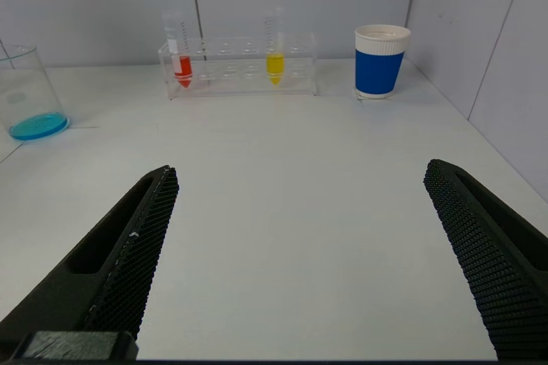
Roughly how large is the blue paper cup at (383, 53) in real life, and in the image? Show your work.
Real size ≈ 10.8 cm
Edge pixels: (383, 25), (383, 98)
Size in pixels = 98 - 25 = 73 px
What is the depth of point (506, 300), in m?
0.077
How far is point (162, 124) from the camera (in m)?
0.458
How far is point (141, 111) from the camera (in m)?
0.496
